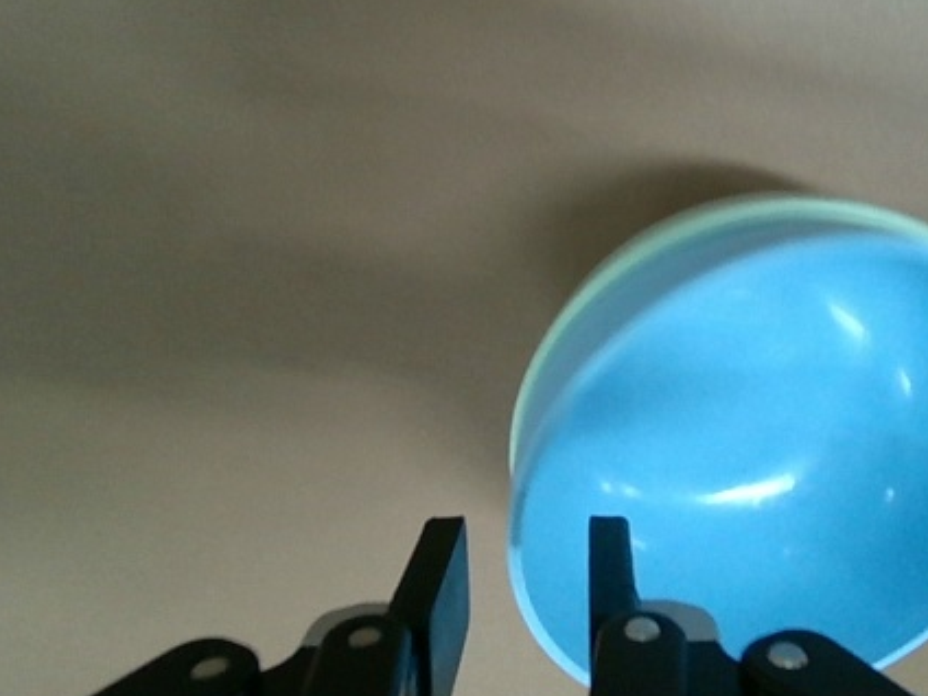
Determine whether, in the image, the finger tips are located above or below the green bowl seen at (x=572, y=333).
The finger tips appear below the green bowl seen at (x=572, y=333) in the image.
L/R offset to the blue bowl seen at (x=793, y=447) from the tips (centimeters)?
About 7.4 cm right.
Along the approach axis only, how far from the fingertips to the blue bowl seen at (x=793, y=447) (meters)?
It's 0.088 m.
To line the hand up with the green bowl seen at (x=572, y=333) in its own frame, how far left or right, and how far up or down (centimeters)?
Move the gripper 0.8 cm right and 3.7 cm up.
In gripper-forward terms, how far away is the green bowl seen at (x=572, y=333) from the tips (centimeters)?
4.8 cm ahead.
